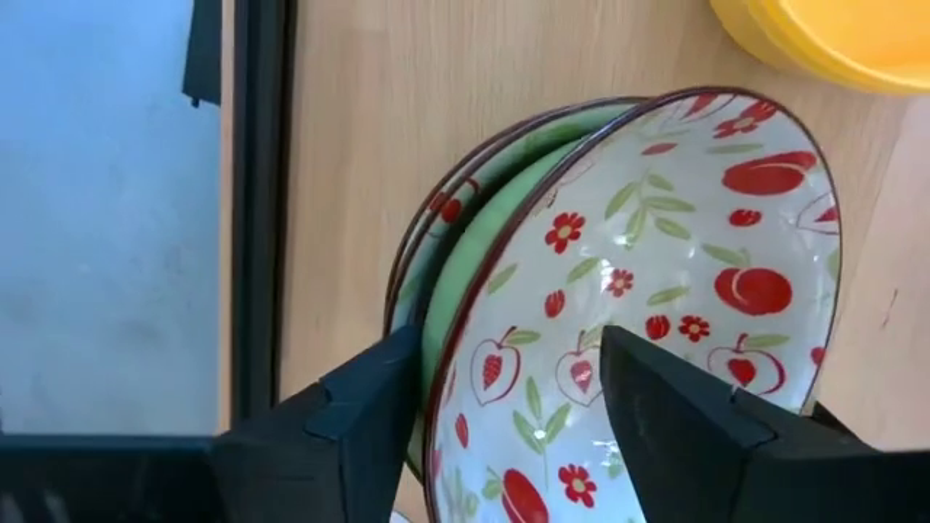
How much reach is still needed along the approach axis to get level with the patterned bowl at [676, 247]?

~3.8 cm

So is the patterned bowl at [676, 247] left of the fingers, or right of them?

Right

